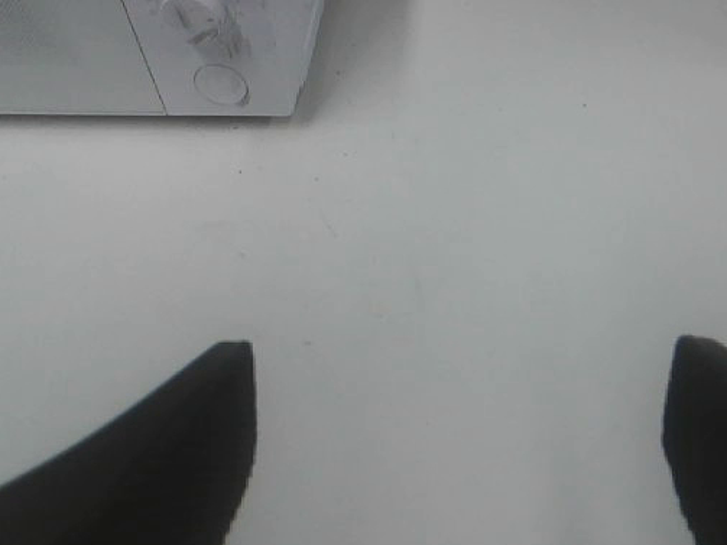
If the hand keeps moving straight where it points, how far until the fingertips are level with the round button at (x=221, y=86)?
409 mm
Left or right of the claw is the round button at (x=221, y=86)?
left
